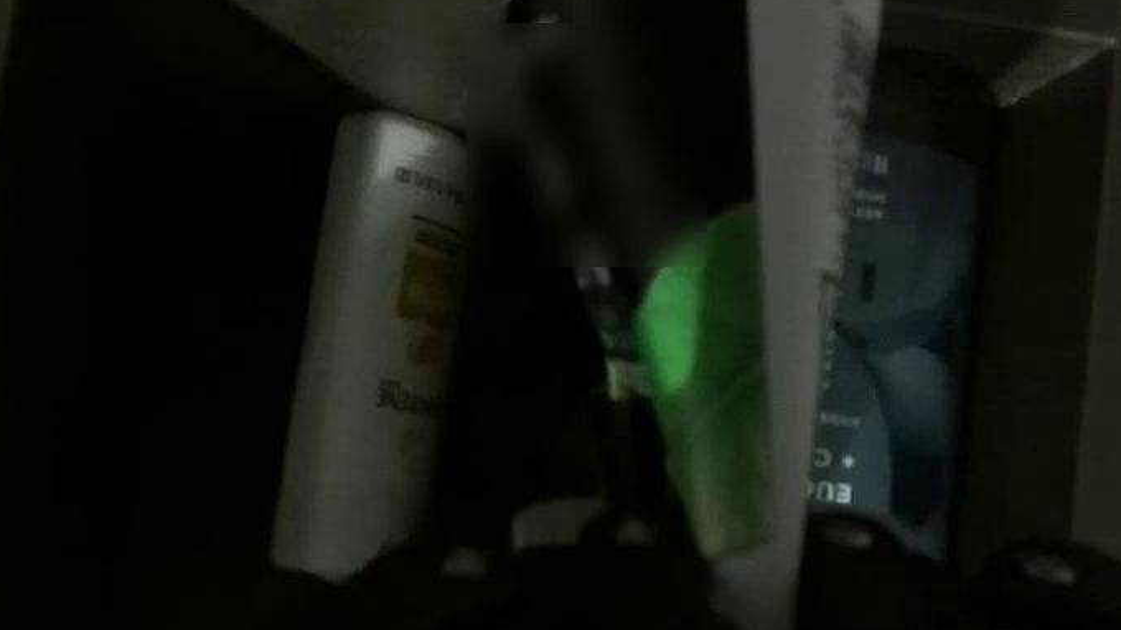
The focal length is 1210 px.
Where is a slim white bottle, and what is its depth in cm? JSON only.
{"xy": [375, 345], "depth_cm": 29.3}
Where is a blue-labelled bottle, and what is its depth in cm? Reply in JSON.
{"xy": [909, 312], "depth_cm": 21.6}
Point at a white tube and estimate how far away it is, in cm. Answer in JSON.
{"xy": [731, 294], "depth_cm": 12.0}
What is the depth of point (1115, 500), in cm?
19.8
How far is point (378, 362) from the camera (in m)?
0.293
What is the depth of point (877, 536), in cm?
12.9
